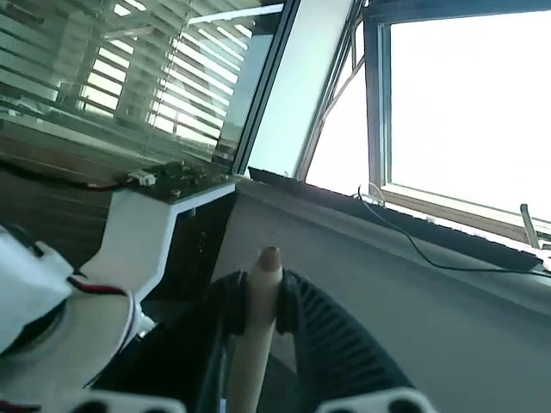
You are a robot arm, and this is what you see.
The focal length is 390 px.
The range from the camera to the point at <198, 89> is 31 in.
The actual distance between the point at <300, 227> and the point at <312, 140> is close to 15 in.
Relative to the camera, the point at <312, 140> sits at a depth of 39 in.
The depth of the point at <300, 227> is 26 in.
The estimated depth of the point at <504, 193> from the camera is 34 in.
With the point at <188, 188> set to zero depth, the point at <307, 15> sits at 29 in.
